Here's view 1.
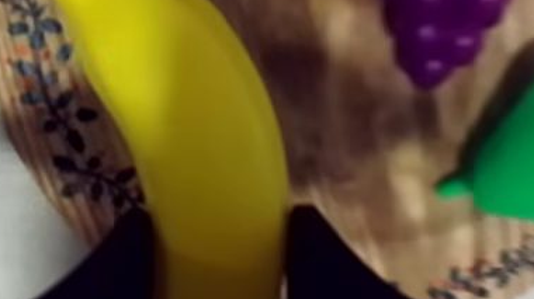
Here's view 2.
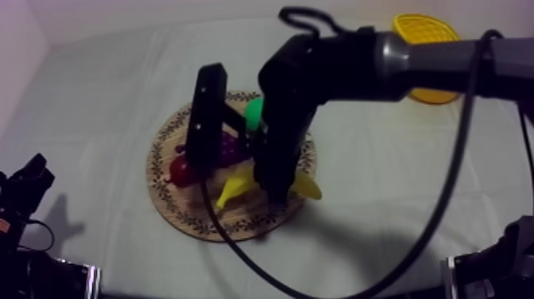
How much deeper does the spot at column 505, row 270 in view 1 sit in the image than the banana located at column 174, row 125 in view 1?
Approximately 97mm
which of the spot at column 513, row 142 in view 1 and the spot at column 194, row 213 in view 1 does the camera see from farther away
The spot at column 513, row 142 in view 1
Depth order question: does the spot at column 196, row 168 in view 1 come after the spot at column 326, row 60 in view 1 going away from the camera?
No
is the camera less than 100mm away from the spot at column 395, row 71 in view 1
No
